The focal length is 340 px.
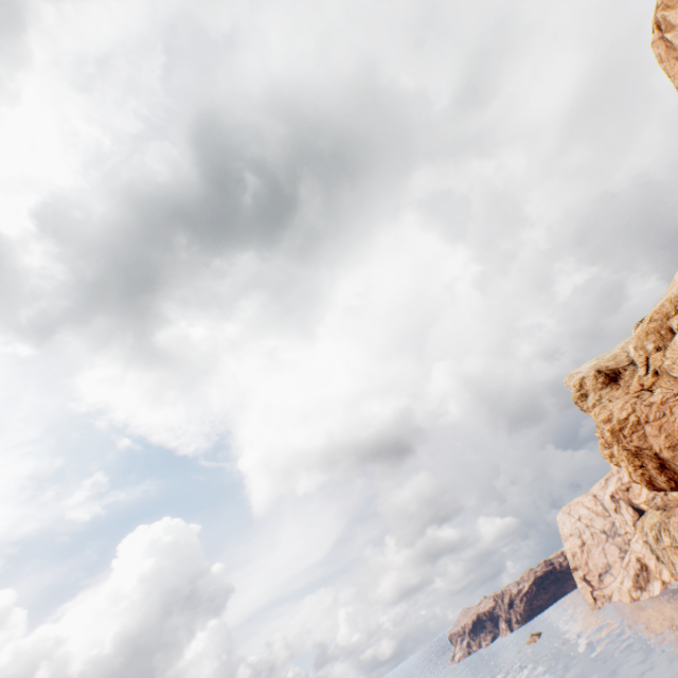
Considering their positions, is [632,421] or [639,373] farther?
[639,373]

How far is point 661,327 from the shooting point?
168ft

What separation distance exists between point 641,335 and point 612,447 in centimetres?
1854

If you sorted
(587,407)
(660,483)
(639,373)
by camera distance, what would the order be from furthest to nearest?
(587,407) > (639,373) > (660,483)

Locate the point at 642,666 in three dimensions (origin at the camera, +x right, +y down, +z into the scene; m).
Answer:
(60.27, 65.10, 67.31)

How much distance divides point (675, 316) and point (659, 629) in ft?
251

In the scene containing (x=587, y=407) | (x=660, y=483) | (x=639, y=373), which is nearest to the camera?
(x=660, y=483)

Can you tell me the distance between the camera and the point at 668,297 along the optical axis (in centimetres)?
5062

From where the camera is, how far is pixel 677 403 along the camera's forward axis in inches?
1725

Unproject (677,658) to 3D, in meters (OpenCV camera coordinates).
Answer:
(62.31, 58.80, 62.41)

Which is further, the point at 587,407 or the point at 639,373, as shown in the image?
the point at 587,407

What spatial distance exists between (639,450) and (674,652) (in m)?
51.6

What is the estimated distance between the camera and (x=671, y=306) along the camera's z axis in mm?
50062

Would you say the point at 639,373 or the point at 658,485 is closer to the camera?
the point at 658,485

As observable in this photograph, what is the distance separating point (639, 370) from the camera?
177 ft

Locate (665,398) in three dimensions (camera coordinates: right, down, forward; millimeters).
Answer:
(43443, 7956, 45062)

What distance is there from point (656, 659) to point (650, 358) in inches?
2466

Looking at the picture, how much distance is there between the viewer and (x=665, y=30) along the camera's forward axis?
11625 millimetres

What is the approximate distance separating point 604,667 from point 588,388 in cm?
6827

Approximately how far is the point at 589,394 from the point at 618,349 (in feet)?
36.7

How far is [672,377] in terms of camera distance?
4712 centimetres

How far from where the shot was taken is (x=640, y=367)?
2135 inches

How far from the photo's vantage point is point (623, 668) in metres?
71.1
